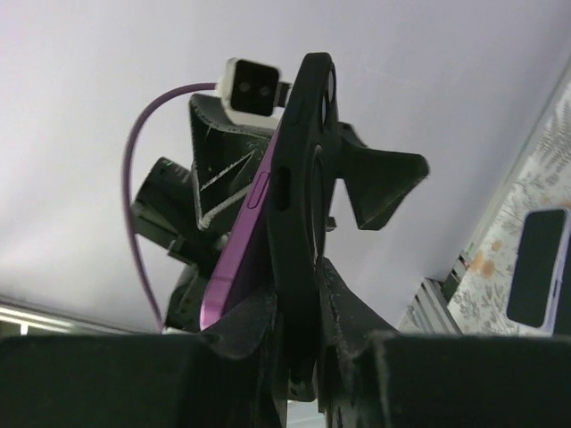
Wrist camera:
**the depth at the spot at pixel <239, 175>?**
0.227 metres.

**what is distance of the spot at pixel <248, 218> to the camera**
0.127 metres.

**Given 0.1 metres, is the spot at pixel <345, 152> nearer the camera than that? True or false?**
False.

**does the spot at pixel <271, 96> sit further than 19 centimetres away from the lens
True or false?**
True.

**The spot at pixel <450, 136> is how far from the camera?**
0.642 metres.

